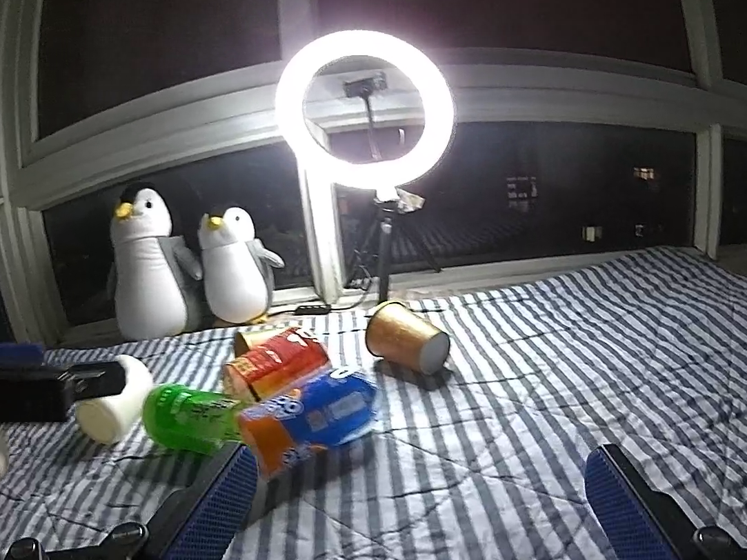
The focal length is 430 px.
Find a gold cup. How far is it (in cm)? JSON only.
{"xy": [400, 335], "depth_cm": 48.3}
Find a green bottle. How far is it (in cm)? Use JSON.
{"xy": [181, 416], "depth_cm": 35.4}
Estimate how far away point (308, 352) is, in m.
0.418
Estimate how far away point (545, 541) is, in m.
0.261
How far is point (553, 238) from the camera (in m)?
0.876
